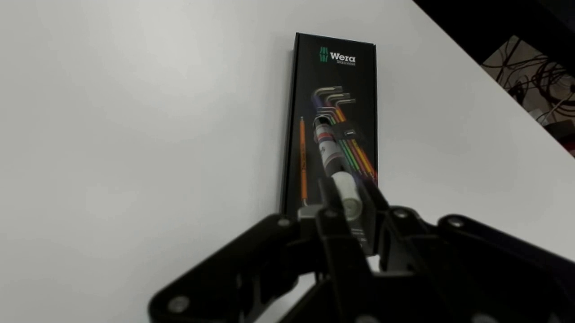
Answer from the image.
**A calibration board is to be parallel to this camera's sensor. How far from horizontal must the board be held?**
20 deg

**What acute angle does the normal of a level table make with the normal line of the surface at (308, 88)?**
1 deg

